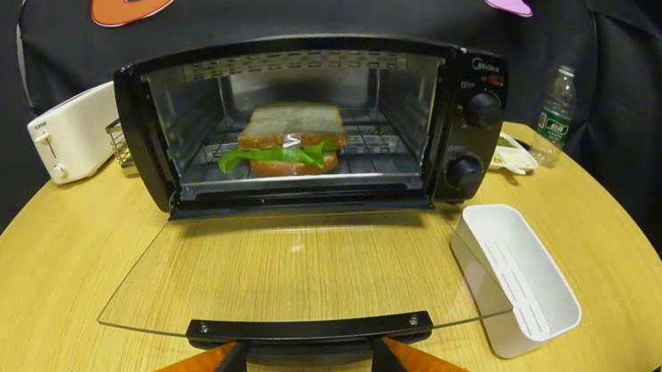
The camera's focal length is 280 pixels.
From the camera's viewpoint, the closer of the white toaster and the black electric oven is the black electric oven.
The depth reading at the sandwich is 9.8 inches.
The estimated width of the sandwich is 4.0 inches.
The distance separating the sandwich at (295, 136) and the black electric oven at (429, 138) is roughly 4.7 inches.
